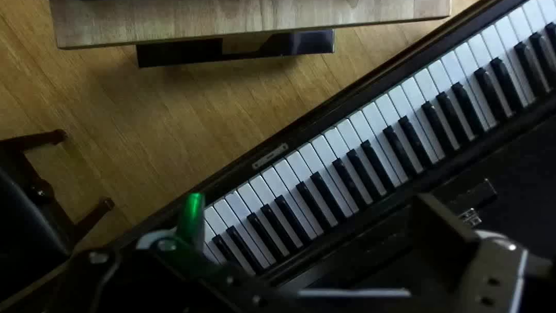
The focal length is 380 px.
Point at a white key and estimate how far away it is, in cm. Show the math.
Location: (383, 102)
Edge pixels: (380, 96), (418, 172)
Span in pixels = sqrt((418 - 380)^2 + (172 - 96)^2) = 85 px
True span ≈ 14.4 cm
Distance = focal length * true span / span in pixels = 380 * 14.4 / 85 = 64.4 cm
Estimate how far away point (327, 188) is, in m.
0.62
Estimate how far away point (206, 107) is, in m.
1.32
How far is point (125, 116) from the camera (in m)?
1.32
